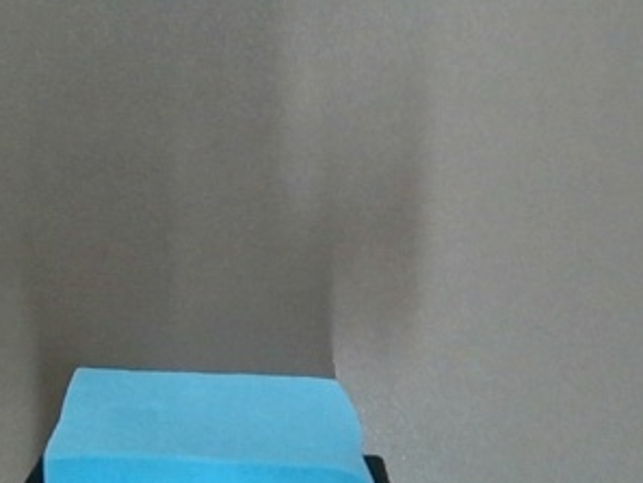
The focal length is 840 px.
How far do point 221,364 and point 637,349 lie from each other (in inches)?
3.79

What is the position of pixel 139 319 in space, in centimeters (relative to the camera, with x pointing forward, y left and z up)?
(18.5, 4.1, -1.7)

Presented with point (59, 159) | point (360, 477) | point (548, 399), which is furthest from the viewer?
point (548, 399)

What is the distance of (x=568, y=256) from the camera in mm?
195

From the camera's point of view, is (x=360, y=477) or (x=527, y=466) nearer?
(x=360, y=477)

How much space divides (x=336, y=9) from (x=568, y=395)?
10.3cm

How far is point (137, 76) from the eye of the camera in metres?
0.179

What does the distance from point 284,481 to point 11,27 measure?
0.362 feet

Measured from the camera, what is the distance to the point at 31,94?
17.6 centimetres

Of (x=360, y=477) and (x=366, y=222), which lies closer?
(x=360, y=477)

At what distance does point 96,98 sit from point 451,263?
8.7 cm

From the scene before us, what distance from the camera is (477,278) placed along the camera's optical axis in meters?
0.194

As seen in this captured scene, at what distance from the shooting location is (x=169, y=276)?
0.185m

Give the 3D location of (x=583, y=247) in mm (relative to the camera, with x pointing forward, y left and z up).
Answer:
(196, -59, -1)

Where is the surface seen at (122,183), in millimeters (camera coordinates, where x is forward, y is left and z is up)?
(181, 44, 13)

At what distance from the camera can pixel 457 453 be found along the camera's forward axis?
198 millimetres

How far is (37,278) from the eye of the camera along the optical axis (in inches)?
7.15

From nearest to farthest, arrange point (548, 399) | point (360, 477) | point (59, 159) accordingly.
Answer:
1. point (360, 477)
2. point (59, 159)
3. point (548, 399)

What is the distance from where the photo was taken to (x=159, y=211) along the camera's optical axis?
0.600 ft

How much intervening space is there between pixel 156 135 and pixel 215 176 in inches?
0.61

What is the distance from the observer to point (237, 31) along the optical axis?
0.591 feet

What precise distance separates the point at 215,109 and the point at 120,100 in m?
0.021
